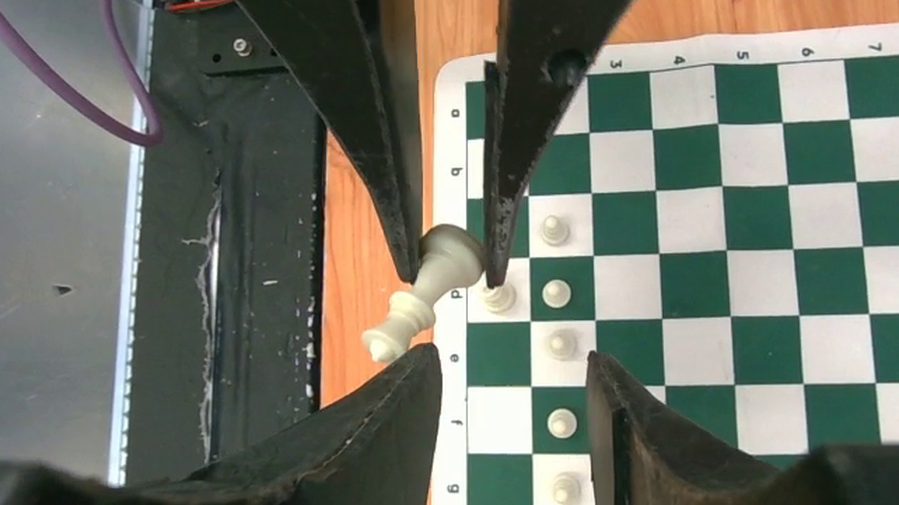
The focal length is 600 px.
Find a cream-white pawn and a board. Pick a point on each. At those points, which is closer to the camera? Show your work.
Cream-white pawn: pixel (451, 260), depth ≈ 15.6 cm
Board: pixel (790, 181), depth ≈ 33.8 cm
Comparison: 15.6 < 33.8
Closer to the camera: cream-white pawn
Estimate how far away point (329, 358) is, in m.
0.358
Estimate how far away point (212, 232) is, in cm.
37.6
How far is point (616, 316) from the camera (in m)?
0.340
